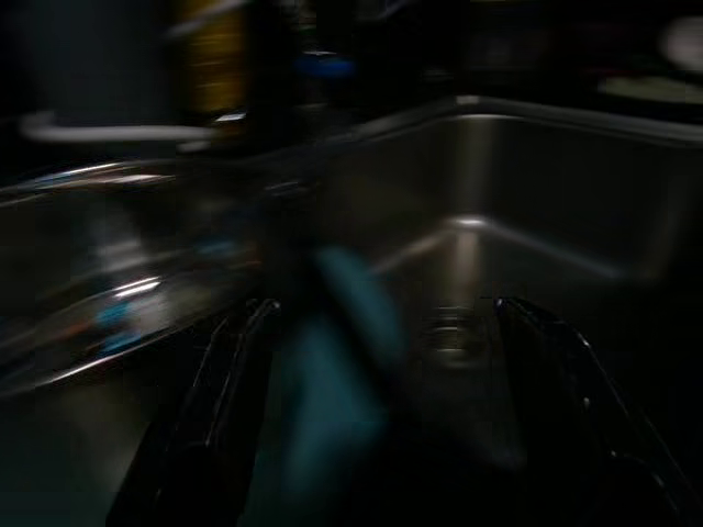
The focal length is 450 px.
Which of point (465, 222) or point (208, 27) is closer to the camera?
point (208, 27)

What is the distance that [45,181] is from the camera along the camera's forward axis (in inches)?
8.39

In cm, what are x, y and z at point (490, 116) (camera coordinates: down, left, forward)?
(-20.4, -19.2, 62.0)

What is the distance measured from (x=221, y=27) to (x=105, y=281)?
1.070ft

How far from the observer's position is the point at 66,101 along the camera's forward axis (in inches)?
13.91

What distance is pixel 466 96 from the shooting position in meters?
0.646

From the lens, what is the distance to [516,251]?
636 mm

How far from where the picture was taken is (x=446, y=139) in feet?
2.041

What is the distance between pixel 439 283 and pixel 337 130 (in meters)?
0.241

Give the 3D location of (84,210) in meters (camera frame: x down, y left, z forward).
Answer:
(-0.026, 0.137, 0.224)

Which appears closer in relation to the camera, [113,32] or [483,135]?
[113,32]

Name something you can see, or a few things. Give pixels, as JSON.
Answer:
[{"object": "blurred teal plate", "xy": [328, 373]}]

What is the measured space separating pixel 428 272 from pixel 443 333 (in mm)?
118

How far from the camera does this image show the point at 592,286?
0.573 meters

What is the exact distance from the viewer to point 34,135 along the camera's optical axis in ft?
1.193

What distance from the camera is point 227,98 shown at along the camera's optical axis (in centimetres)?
48.9

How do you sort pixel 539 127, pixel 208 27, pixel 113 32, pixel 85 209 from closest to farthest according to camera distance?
pixel 85 209 < pixel 113 32 < pixel 208 27 < pixel 539 127

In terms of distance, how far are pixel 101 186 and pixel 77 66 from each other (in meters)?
0.187
